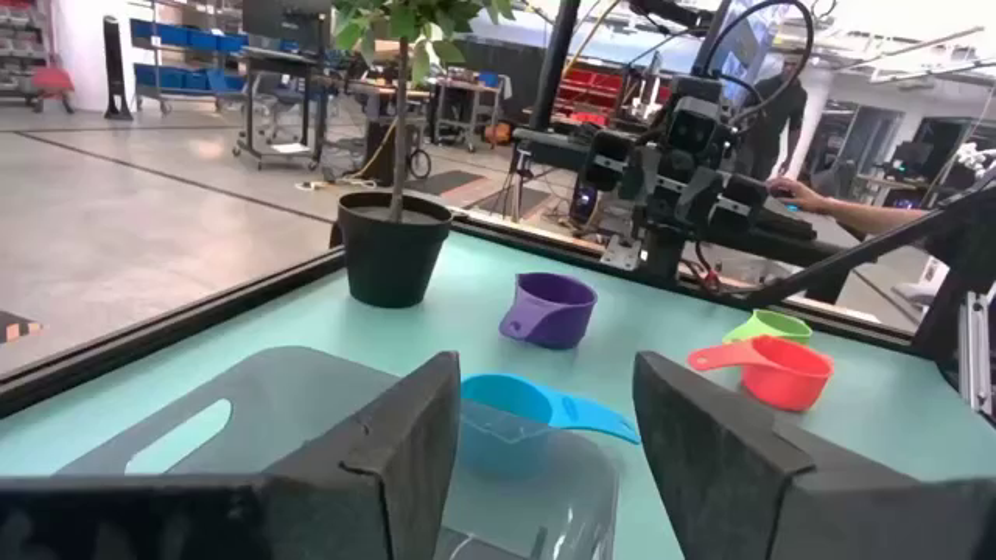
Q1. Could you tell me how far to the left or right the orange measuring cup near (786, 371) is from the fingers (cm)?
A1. 25cm to the right

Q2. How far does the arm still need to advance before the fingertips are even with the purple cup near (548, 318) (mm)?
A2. Roughly 346mm

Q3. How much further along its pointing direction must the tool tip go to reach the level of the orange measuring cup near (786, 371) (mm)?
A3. Roughly 303mm

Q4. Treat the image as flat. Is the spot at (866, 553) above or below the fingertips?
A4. Below

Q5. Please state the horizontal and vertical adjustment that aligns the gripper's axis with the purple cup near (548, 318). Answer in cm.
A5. 3cm to the right, 14cm down

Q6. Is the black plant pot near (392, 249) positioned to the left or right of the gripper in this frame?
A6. Left

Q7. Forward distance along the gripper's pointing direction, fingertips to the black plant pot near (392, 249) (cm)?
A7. Roughly 37cm

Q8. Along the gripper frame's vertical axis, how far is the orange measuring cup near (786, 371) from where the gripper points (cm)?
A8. 17cm down

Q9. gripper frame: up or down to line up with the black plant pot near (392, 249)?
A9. Down

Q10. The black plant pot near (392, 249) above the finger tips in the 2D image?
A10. Yes

